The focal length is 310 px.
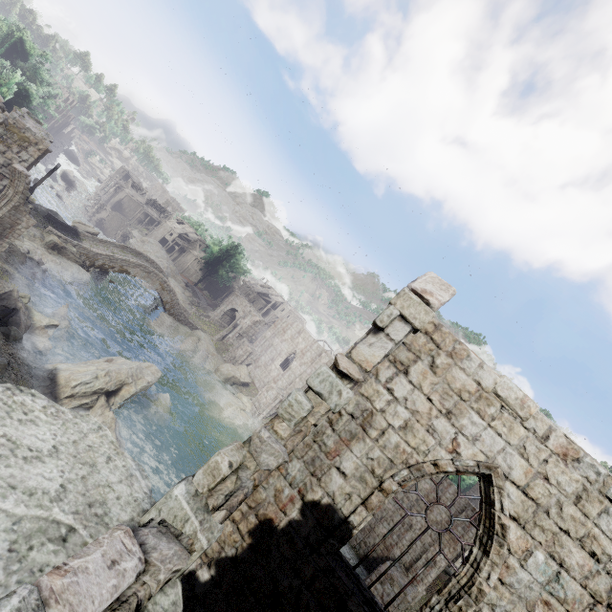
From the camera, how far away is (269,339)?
140 ft

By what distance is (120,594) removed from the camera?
1.87 meters

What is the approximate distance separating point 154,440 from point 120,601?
21.5m

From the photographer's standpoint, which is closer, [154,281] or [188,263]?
[154,281]

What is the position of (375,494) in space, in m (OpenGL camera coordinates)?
(1.20, -3.27, -5.30)

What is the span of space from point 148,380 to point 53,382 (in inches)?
193

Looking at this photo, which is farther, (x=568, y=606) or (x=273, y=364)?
(x=273, y=364)

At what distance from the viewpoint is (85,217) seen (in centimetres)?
5347

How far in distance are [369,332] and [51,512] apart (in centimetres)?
373

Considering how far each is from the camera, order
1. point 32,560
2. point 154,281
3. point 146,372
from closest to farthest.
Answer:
point 32,560 < point 146,372 < point 154,281

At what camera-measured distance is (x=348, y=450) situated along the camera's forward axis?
558 cm

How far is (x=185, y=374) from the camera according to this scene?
31438 millimetres

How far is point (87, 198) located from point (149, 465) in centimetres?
7476

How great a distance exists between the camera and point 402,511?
82.9ft

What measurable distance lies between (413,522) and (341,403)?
27337 mm

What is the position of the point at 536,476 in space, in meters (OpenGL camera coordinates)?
(3.81, -2.82, -5.05)

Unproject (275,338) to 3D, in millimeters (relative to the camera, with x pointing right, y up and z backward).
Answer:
(-4162, -4426, -42281)

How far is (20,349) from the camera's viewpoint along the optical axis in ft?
49.5

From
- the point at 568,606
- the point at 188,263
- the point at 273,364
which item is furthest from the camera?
the point at 188,263

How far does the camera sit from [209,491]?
284 centimetres

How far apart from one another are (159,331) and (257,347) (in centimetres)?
1280

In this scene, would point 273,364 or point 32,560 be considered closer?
point 32,560

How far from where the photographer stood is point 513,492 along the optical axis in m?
5.05
